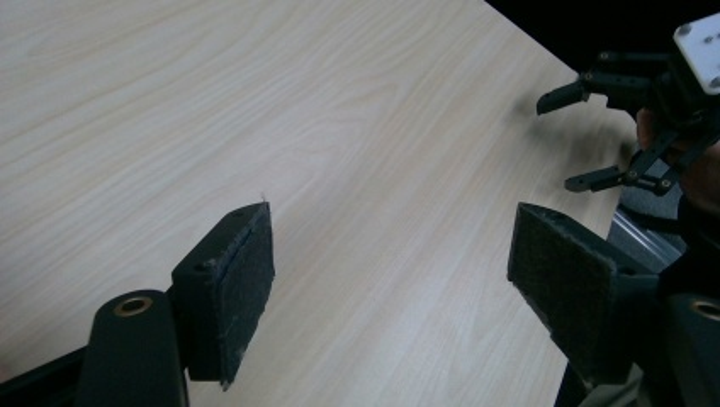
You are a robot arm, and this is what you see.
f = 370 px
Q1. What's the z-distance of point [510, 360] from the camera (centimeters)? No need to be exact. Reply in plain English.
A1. Point [510, 360] lies at roughly 25 cm from the camera.

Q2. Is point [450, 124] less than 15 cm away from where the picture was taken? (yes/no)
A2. No

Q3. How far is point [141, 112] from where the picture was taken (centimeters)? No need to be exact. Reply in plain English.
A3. The distance from the camera to point [141, 112] is 25 cm.

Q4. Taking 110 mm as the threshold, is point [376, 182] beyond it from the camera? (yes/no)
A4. Yes

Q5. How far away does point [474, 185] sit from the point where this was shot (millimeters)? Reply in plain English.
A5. Point [474, 185] sits 317 mm from the camera.

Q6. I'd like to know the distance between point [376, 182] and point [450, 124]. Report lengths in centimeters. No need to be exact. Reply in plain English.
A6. The distance of point [376, 182] from point [450, 124] is about 11 cm.

